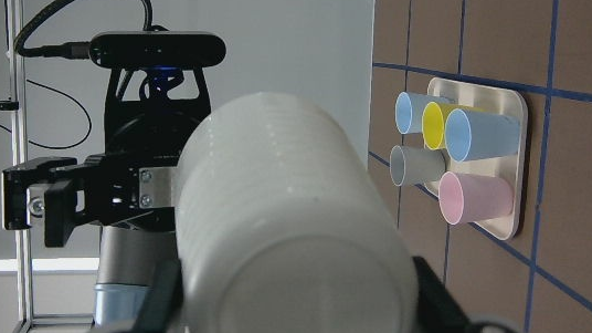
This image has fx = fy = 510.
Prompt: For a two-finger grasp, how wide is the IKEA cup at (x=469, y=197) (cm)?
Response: about 6.4 centimeters

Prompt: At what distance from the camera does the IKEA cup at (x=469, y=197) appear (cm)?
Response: about 71.5 centimeters

